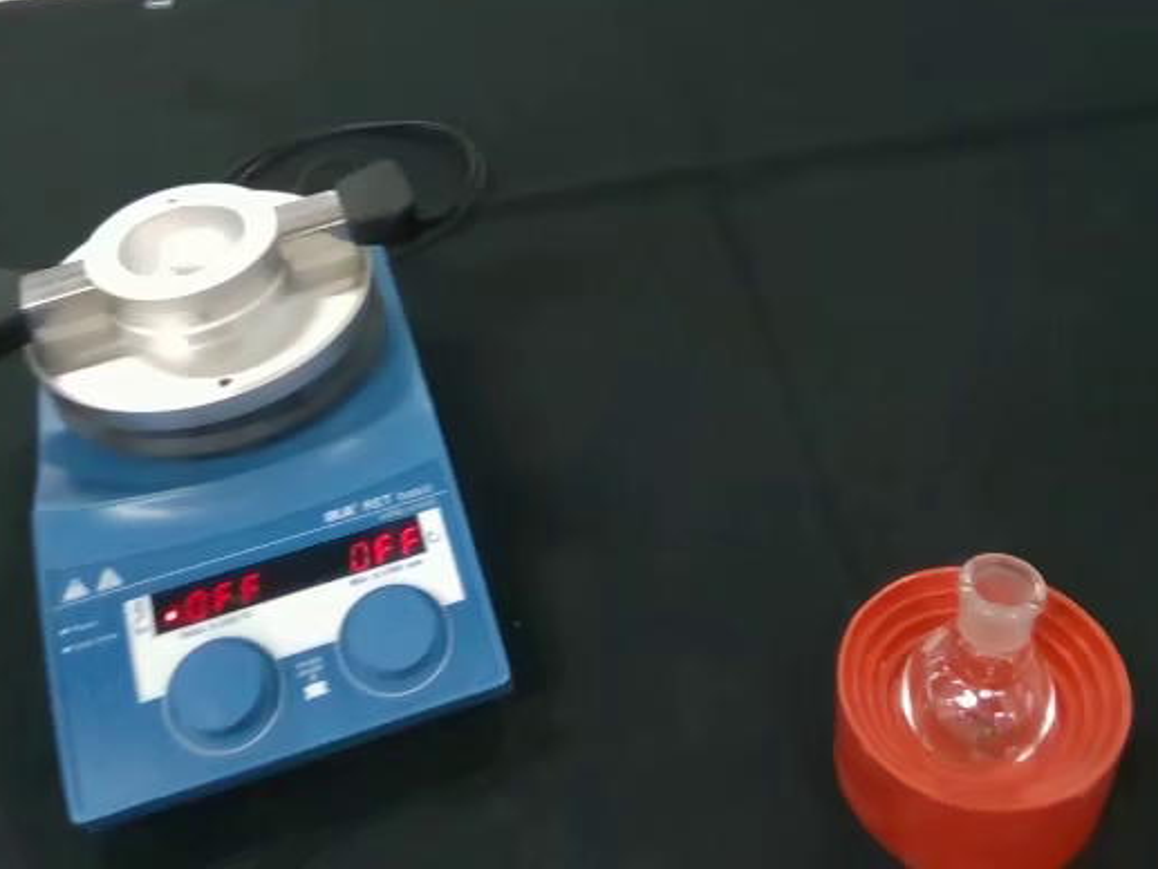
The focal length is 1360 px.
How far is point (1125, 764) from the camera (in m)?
0.489
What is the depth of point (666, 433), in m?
0.625
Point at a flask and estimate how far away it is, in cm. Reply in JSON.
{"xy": [979, 681], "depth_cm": 44.8}
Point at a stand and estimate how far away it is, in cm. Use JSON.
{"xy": [984, 769], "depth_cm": 45.2}
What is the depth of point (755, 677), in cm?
52.6
